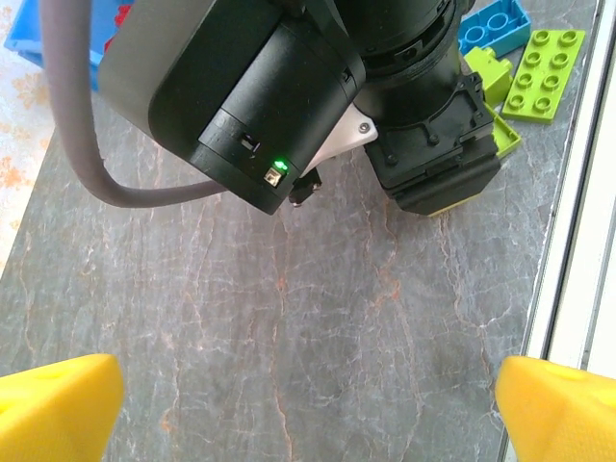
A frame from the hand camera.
(1) In the direction the gripper is pointing, would moving 0.37 m leave the fingertips short of the blue brick at 499,26? Yes or no?
Solution: no
(2) which way from the jaws is the blue brick at 499,26 in the image, right or left?
Solution: right
(3) Looking across the image horizontally, which side of the lime green lego at 552,50 are the gripper fingers on?
Solution: left
